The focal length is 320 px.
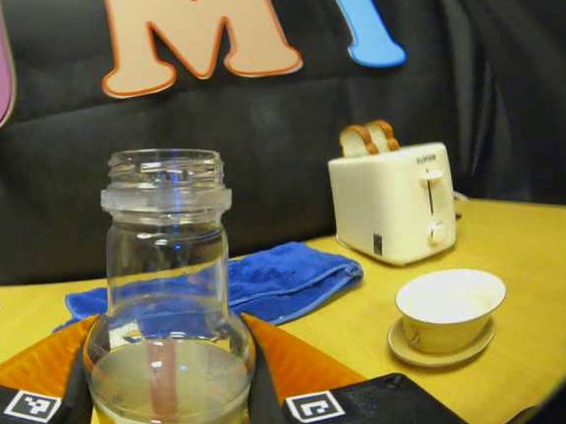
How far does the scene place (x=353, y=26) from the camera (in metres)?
0.61

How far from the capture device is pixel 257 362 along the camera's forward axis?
102mm

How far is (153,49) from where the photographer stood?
0.46 m

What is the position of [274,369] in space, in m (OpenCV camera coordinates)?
(0.002, 0.059, 0.095)

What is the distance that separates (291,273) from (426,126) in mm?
546

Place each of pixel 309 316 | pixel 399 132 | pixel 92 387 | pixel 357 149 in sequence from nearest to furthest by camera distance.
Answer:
pixel 92 387, pixel 309 316, pixel 357 149, pixel 399 132

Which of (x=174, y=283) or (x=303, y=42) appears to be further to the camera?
(x=303, y=42)

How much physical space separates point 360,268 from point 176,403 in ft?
1.18

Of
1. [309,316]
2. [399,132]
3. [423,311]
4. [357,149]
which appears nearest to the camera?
[423,311]

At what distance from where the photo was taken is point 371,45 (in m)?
0.63

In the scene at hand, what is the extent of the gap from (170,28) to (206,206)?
0.56 meters

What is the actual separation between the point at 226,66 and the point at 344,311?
491mm

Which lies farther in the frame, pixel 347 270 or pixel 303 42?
pixel 303 42

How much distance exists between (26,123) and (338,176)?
1.913 ft

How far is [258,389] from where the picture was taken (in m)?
0.09

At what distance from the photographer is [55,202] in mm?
462

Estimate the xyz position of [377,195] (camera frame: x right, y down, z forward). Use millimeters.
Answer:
(137, -23, 442)

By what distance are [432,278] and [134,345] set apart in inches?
10.51

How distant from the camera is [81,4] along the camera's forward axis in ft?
1.29

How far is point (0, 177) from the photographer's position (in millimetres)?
407

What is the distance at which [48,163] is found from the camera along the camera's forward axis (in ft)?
1.45

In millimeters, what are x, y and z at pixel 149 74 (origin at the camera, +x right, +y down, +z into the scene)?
(-219, -275, 468)

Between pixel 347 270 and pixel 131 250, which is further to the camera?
pixel 347 270
